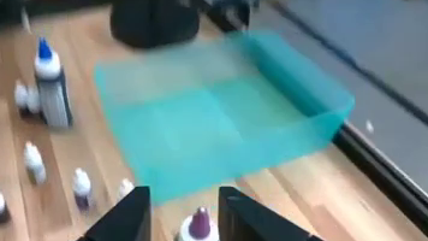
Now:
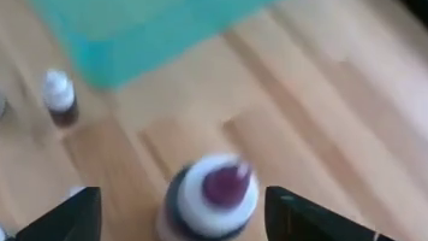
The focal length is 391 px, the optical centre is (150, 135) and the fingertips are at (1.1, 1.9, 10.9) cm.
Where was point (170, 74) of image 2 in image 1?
[198, 198]
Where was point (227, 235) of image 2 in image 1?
out of view
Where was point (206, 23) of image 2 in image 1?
[223, 168]
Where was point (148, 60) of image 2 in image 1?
[184, 186]
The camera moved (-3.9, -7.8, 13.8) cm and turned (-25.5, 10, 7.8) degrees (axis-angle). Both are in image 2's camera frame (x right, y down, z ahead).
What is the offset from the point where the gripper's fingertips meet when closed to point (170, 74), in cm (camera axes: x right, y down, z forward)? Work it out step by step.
Same point in image 1: (198, 198)
Lens distortion: small
Corrected for the turn = (198, 198) rotated by (25.5, -10, -7.8) degrees = (125, 18)
Shift in y = 18 - 74 = -56 px
Pixels from centre = 18 - 135 = -117 px
Depth = (focal length * move down - pixels from centre * move ahead) / shift = (391 * (-7.8) - (-117) * 13.8) / (-56) = (-3049.8 - (-1614.6)) / (-56) = -1435.2 / (-56) = 25.6 cm
Right of the camera = (x - centre x) * depth / focal length = (170 - 150) * 25.6 / 391 = 1.3 cm
Down from the camera = (y - centre y) * depth / focal length = (74 - 135) * 25.6 / 391 = -4.0 cm
Offset = (right, down, depth) - fingertips = (1.3, -4.0, 25.6) - (1.1, 1.9, 10.9) = (0.2, -5.9, 14.7) cm
Is that point where the fingertips would close? no
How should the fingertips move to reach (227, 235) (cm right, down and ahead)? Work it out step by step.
Same point in image 1: out of view, so can't triangulate
Depth by eye: about 14.6 cm
Right of the camera = (x - centre x) * depth / focal length = (227 - 150) * 14.6 / 391 = 2.9 cm
Down from the camera = (y - centre y) * depth / focal length = (235 - 135) * 14.6 / 391 = 3.7 cm
Offset = (right, down, depth) - fingertips = (2.9, 3.7, 14.6) - (1.1, 1.9, 10.9) = (1.8, 1.8, 3.7) cm
Is that point where the fingertips would close? no
